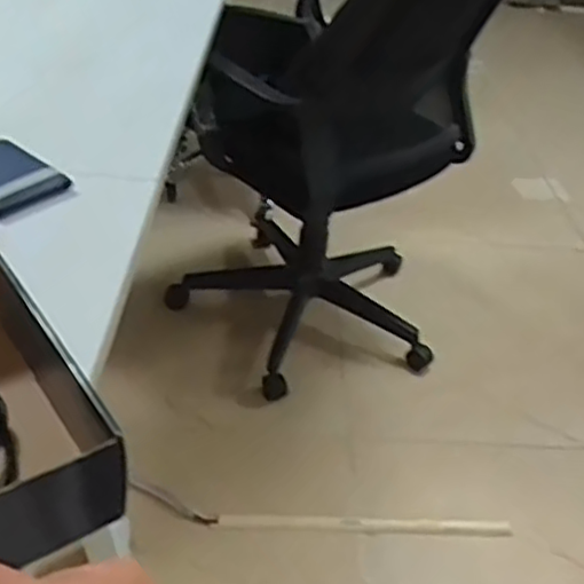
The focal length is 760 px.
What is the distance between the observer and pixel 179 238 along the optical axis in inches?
78.82

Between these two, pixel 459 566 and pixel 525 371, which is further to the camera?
pixel 525 371

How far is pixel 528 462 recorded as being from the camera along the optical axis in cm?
147.2

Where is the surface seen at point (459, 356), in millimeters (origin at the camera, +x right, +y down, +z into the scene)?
(381, 146, 1725)

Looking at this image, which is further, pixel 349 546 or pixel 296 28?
pixel 296 28

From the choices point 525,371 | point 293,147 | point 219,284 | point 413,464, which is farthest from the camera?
point 219,284

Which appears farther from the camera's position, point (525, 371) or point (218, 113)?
point (525, 371)

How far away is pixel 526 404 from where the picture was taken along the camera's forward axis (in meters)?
1.68

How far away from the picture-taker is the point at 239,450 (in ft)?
5.09

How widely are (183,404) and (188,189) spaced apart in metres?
0.88

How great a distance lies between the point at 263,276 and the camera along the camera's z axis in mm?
1894

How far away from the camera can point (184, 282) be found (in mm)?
1856

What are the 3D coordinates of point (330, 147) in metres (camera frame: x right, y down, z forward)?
(0.069, -0.259, 1.344)

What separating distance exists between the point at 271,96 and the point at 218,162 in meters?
0.24

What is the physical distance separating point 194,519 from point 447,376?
66.3 centimetres

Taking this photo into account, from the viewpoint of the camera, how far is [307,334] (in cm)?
181.7

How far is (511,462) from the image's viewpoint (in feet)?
4.80

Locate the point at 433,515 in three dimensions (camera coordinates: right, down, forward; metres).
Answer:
(0.270, 0.427, 1.463)

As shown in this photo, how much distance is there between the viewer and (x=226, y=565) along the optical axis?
52.48 inches

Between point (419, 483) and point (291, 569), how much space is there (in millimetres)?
301

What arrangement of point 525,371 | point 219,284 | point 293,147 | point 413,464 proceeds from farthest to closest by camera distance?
point 219,284, point 525,371, point 413,464, point 293,147

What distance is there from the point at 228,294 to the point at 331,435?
509 millimetres

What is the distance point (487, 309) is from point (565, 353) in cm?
20.0
